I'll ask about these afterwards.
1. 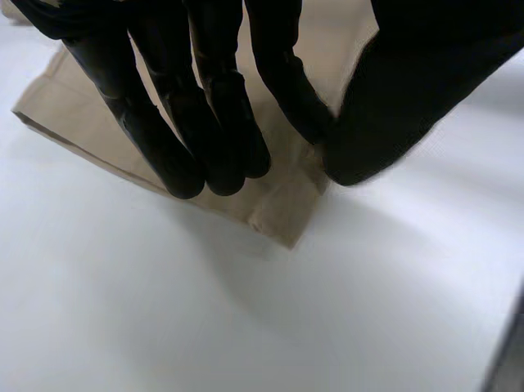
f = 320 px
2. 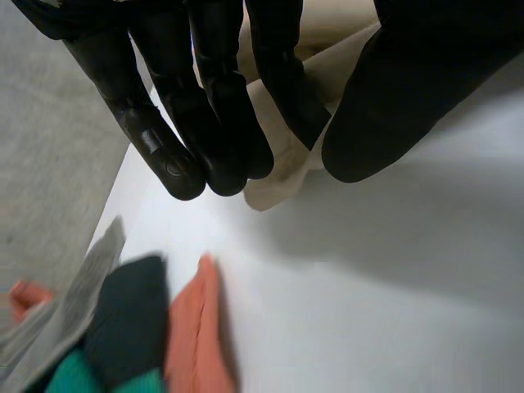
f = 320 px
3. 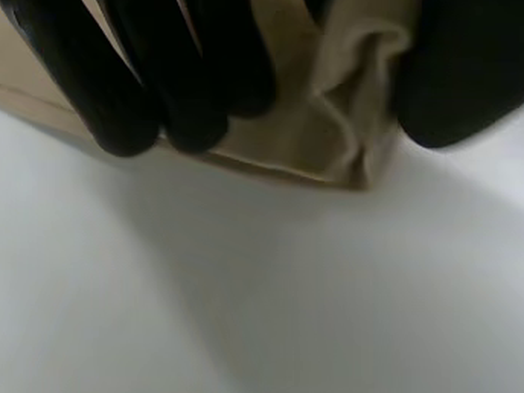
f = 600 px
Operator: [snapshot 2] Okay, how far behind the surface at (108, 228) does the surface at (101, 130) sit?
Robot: 7.7cm
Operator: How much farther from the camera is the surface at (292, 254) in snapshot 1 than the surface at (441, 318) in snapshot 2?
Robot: 5.8cm
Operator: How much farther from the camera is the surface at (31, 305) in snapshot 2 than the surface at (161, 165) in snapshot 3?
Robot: 25.5cm
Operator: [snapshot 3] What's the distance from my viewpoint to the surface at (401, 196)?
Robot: 17.6cm
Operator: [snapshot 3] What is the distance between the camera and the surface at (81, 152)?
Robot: 20.4cm
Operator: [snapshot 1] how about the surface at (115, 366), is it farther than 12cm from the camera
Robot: Yes
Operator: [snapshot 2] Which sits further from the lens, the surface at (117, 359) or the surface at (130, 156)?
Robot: The surface at (130, 156)
